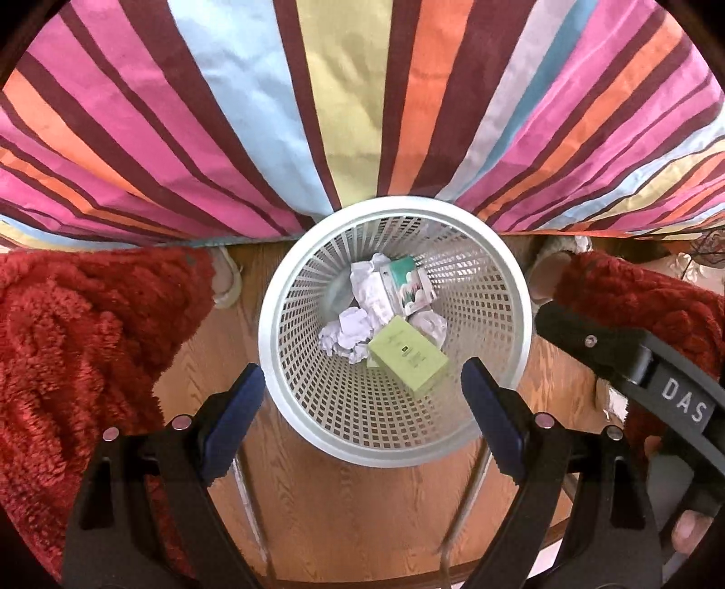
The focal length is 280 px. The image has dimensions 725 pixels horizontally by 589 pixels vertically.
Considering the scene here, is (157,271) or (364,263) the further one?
(364,263)

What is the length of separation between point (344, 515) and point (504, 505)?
41.3 centimetres

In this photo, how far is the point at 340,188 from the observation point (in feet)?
0.581

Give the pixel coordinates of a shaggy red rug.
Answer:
(86, 345)

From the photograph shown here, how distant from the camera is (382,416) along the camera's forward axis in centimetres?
30.0

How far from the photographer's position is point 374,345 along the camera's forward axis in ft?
1.095

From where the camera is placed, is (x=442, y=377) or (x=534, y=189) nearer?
(x=534, y=189)

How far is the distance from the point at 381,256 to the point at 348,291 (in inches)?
2.94

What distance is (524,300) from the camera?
9.07 inches

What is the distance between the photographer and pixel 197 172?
0.415 ft

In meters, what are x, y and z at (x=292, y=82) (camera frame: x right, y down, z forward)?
(-0.027, -0.081, 0.081)

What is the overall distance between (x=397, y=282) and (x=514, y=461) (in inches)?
11.43

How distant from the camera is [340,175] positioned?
15.8cm

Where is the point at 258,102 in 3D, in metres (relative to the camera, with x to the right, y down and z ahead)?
(-0.041, -0.077, 0.087)

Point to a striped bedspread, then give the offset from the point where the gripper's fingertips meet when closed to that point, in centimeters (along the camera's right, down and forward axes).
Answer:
[353, 104], offset (-0.3, -11.5, -3.2)

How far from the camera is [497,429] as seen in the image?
7.5cm

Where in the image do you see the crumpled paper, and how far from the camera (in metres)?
(349, 333), 0.339 metres

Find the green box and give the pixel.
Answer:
[407, 358]

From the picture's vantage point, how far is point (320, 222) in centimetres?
21.1

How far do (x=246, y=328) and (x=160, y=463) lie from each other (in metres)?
0.429

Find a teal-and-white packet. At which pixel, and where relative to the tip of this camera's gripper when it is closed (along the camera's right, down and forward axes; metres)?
[405,288], offset (0.055, -0.043, 0.218)

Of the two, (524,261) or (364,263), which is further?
(524,261)

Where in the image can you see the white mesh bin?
(290, 399)
